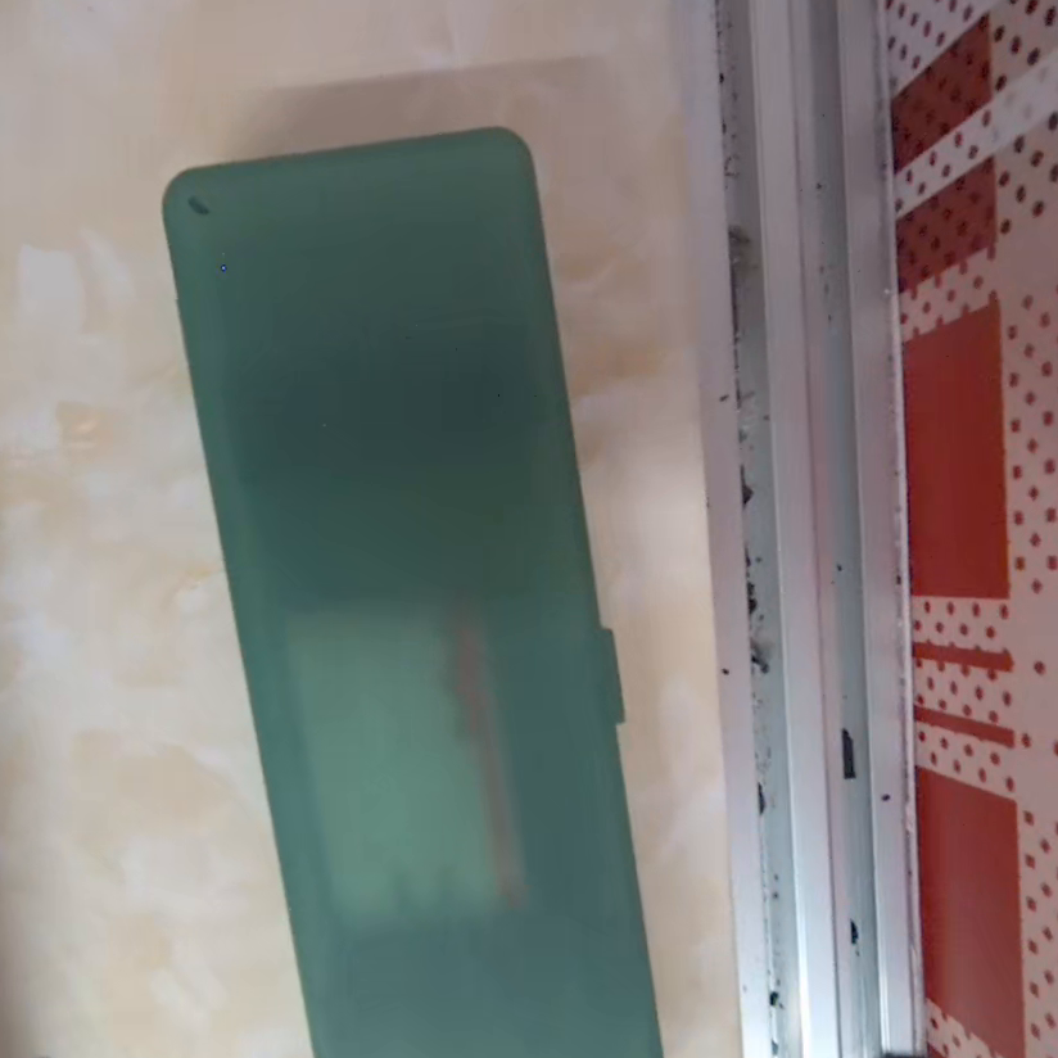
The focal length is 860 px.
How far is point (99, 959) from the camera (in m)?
0.191
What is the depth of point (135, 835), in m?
0.191
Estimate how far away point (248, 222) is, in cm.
16.0
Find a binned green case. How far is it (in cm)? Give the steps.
Location: (360, 265)
Opposite edges: (255, 720), (613, 659)
Size in pixels = √((613 - 255)² + (720 - 659)²) = 363 px
Real size ≈ 7.2 cm
Distance from the camera = focal length × real size / size in pixels = 860 × 7.2 / 363 = 17.1 cm
